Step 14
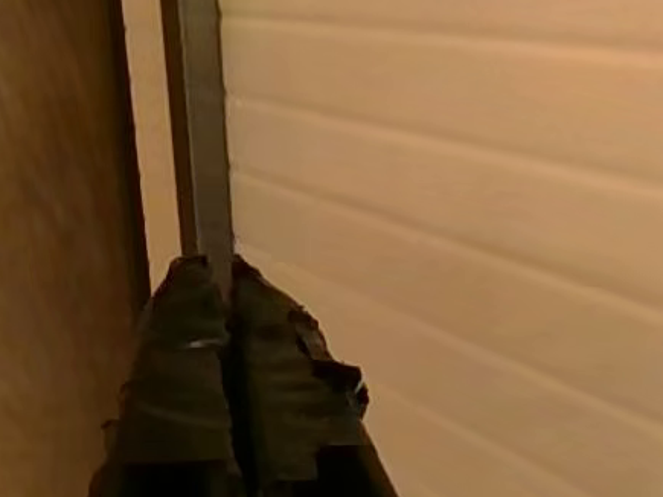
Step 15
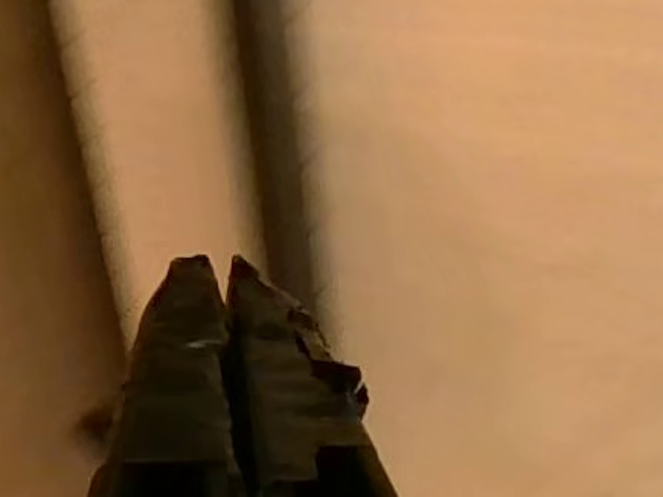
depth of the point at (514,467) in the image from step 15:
29.2 cm
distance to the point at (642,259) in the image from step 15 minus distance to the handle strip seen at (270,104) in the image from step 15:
-6.8 cm
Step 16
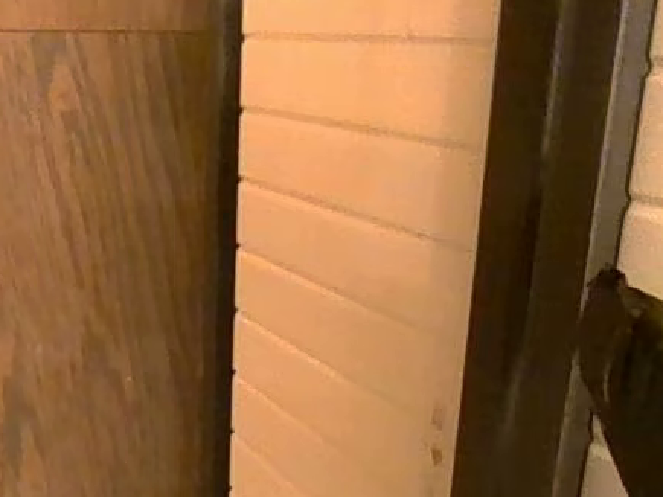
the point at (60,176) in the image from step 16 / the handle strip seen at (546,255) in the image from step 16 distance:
27.0 cm
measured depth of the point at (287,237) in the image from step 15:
32.6 cm
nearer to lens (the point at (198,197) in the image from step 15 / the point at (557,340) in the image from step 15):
the point at (557,340) in the image from step 15
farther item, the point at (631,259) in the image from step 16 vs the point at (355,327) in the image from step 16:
the point at (355,327) in the image from step 16
